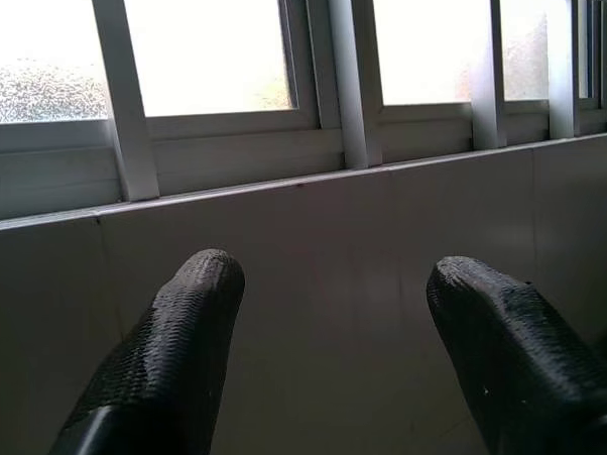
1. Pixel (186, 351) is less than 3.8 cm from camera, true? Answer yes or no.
no
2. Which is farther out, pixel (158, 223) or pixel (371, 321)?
pixel (371, 321)
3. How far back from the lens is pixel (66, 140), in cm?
25.3 cm
